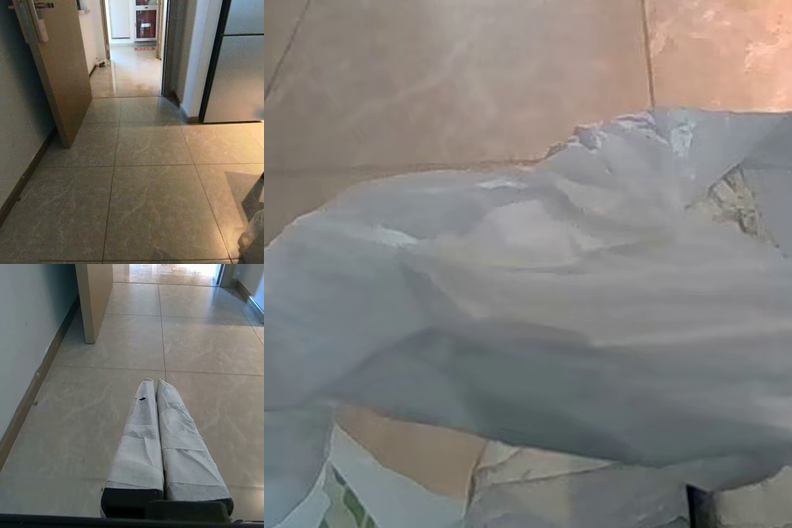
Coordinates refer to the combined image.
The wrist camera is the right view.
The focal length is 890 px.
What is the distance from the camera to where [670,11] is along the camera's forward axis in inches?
58.65

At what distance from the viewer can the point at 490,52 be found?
1442 mm

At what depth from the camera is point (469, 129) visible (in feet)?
4.256

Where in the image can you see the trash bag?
(639, 349)

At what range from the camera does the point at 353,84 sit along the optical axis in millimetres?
1407

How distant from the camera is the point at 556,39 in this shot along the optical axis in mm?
1454

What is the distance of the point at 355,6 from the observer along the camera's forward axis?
62.75 inches

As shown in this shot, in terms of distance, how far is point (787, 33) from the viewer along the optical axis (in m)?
1.409
